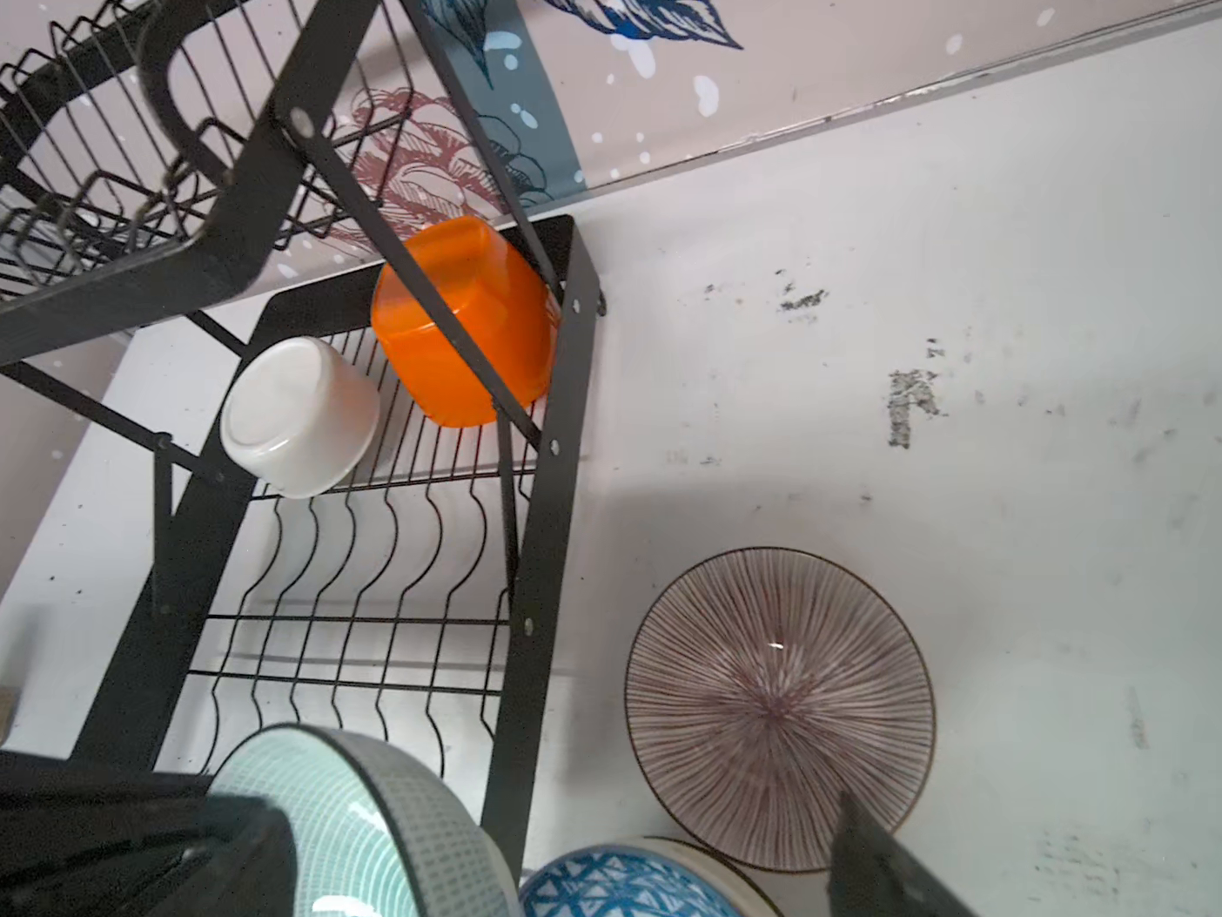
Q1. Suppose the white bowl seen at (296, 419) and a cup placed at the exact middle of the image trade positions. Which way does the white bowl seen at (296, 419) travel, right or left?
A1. Right

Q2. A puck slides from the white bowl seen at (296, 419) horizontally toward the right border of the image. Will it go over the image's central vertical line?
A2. Yes

